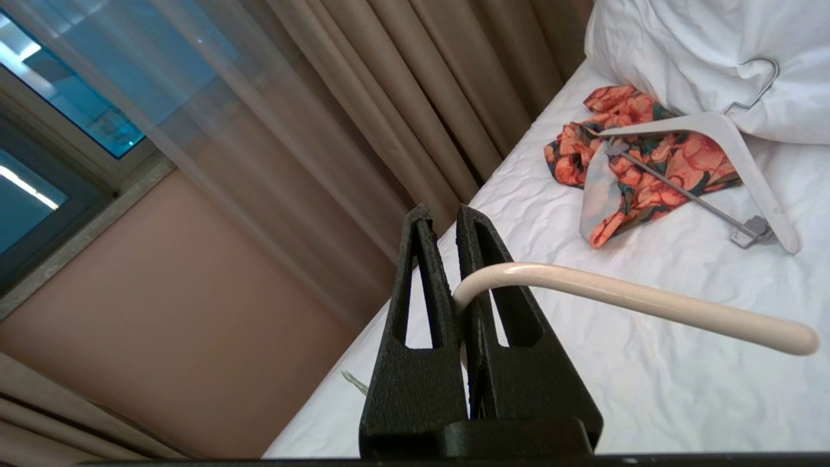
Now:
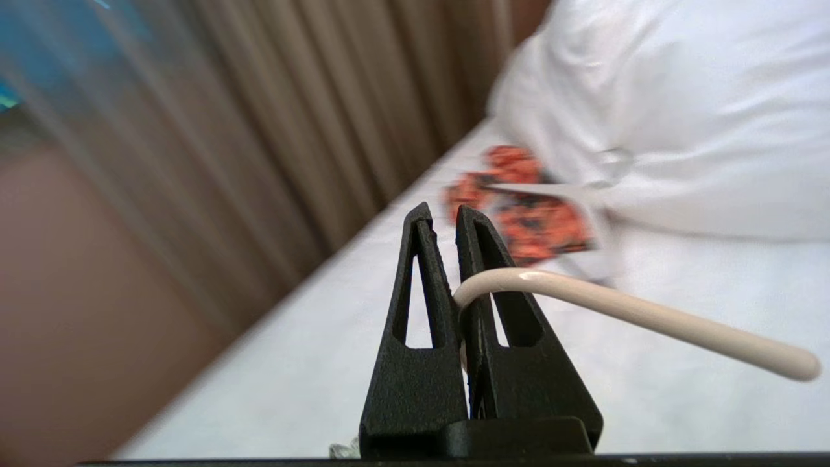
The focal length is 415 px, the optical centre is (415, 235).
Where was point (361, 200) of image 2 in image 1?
[454, 176]
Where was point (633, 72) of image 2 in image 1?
out of view
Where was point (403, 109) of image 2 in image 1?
[484, 74]
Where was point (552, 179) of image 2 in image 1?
[668, 113]
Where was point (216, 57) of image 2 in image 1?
[297, 62]
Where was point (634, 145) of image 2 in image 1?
[779, 49]
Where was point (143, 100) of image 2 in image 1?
[242, 117]
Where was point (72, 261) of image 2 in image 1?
[210, 270]
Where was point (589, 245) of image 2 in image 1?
[729, 182]
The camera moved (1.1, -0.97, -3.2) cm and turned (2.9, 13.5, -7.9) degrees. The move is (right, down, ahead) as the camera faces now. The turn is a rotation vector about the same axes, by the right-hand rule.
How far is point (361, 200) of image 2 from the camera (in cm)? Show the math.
Match in image 1: (454, 176)
Lens distortion: small
With the camera's turn undone = (454, 176) rotated by (-2.9, -13.5, 7.9) degrees = (362, 196)
Shift in y = 196 - 200 = -4 px, too small to triangulate
Depth by eye ≈ 176.5 cm
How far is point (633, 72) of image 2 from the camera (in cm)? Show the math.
Match in image 1: out of view, so can't triangulate
Depth by eye ≈ 75.3 cm
